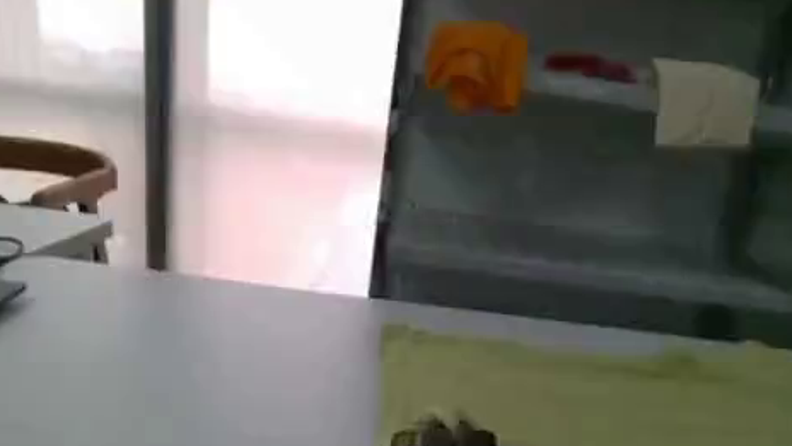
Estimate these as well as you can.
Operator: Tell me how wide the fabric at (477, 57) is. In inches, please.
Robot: 7.2 in
